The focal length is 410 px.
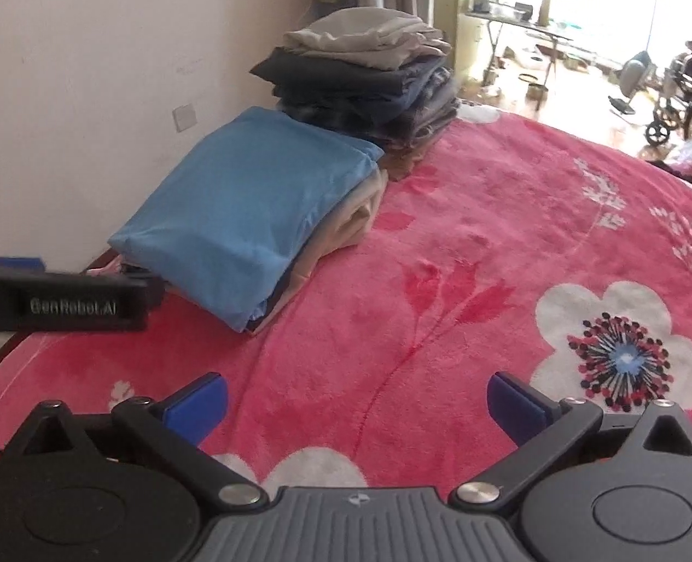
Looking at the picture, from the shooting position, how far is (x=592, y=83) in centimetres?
218.3

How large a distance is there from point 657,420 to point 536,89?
2.390 meters

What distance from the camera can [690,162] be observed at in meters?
1.236

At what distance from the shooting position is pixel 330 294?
40.9cm

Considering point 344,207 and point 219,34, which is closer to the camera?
point 344,207

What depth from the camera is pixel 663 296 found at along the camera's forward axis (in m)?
0.382

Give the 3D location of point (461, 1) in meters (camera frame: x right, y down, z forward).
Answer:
(0.529, -1.321, 1.541)

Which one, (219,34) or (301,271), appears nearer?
(301,271)

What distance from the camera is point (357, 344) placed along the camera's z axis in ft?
1.210

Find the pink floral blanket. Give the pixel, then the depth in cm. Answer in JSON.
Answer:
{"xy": [472, 286], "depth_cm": 41.1}

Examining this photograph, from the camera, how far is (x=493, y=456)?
0.289 m

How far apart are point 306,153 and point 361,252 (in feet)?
0.424

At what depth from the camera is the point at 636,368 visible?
12.75 inches

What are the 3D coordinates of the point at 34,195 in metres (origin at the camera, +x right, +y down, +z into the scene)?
(-0.846, -0.228, 0.851)

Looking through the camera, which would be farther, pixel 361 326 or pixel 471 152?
pixel 471 152

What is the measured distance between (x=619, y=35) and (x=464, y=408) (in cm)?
301.2

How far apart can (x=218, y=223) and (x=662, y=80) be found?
230.2 centimetres

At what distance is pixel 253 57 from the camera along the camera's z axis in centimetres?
124.9
